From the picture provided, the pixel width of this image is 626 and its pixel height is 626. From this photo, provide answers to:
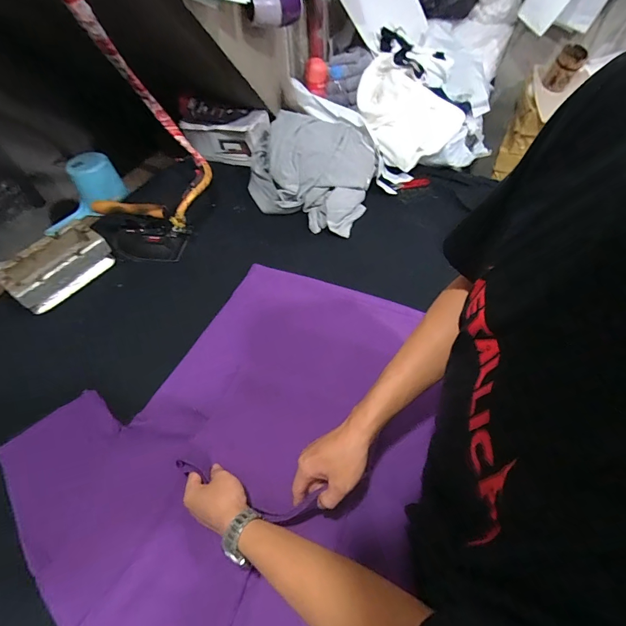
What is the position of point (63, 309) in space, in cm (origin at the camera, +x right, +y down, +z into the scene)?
(-56.8, -0.7, 84.4)

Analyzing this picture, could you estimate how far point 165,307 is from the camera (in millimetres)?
906

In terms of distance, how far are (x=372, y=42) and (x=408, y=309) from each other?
2.693ft

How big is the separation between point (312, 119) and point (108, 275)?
643 millimetres

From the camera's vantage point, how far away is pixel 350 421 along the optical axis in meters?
0.48

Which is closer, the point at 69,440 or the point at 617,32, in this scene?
the point at 69,440

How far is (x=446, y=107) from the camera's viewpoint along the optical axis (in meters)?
1.00

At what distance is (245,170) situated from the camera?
3.547 ft

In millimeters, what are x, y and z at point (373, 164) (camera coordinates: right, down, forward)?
(165, -404, 1009)

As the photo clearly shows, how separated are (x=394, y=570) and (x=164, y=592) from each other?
1.038ft

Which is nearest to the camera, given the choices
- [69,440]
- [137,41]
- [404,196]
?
[69,440]

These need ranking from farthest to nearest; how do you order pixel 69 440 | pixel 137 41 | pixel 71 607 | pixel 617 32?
pixel 617 32, pixel 137 41, pixel 69 440, pixel 71 607

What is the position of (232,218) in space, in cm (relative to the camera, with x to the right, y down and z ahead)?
(-21.1, -24.8, 97.0)

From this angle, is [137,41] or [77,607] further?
[137,41]

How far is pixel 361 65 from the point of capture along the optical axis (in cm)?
105.0

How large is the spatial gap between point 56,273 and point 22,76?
0.48 meters

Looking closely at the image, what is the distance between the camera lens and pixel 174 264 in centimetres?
89.6

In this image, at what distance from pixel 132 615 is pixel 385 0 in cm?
152.8

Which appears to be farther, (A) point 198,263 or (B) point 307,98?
(B) point 307,98

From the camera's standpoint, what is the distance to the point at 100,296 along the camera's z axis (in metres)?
0.86

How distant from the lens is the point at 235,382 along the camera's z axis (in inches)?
26.79

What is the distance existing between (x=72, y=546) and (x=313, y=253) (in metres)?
0.72

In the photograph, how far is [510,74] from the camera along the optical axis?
1388mm
